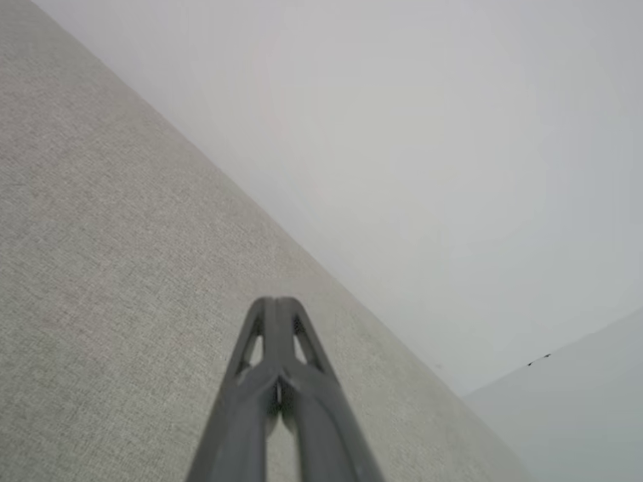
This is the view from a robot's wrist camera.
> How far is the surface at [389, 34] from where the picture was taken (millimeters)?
516 millimeters
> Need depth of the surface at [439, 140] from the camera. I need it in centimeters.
59 centimeters
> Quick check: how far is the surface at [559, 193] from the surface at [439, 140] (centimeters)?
20 centimeters
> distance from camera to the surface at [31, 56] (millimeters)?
298 millimeters
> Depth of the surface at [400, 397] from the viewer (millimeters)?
368 millimeters
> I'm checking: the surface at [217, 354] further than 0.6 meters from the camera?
nope
